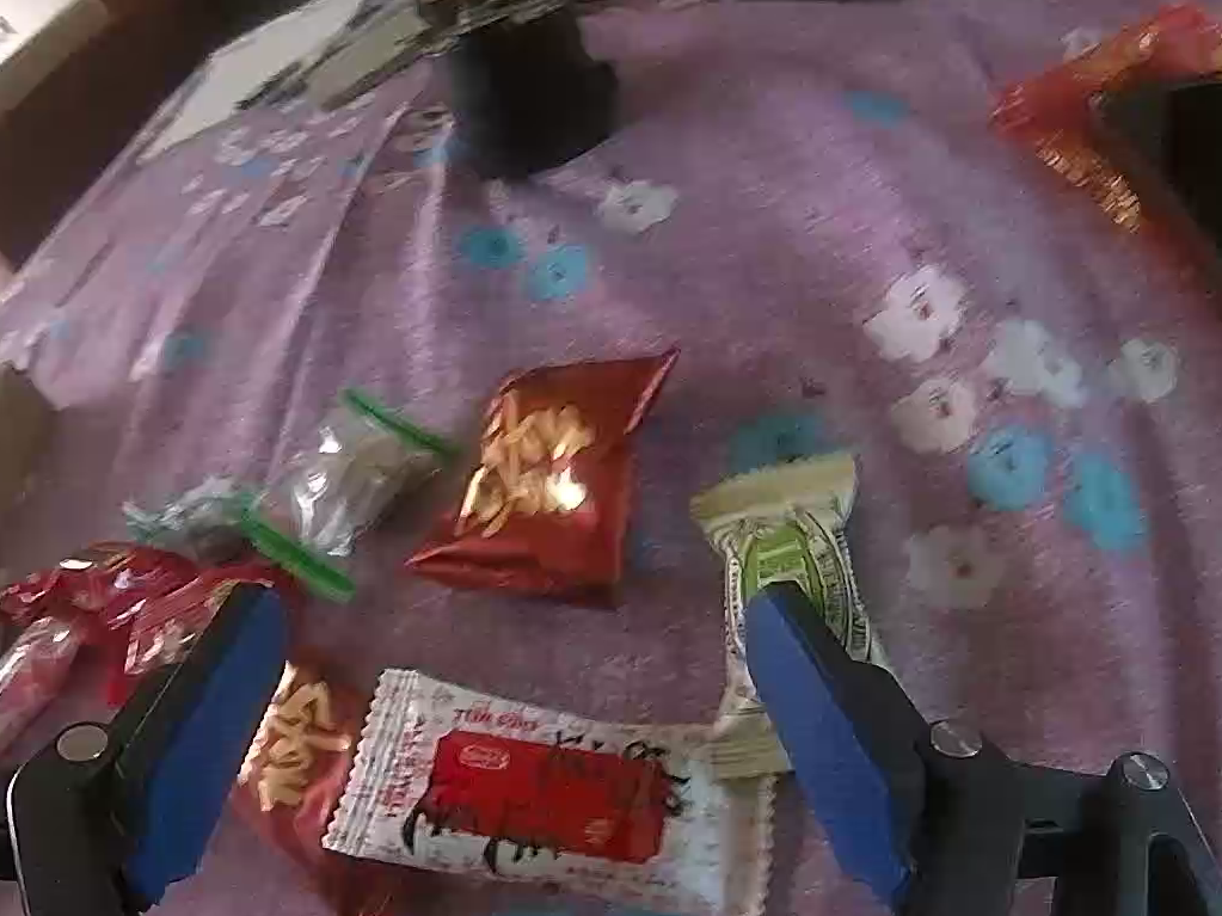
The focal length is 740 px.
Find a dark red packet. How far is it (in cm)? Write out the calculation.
Pixel: (551, 472)
Endpoints: (512, 590), (566, 364)
Apparent span = √((566 - 512)² + (590 - 364)²) = 232 px
Real span ≈ 5.3 cm
Depth = focal length × real span / apparent span = 740 × 5.3 / 232 = 16.9 cm
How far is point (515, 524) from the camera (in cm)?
15.6
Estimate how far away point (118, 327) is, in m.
0.36
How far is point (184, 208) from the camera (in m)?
0.43
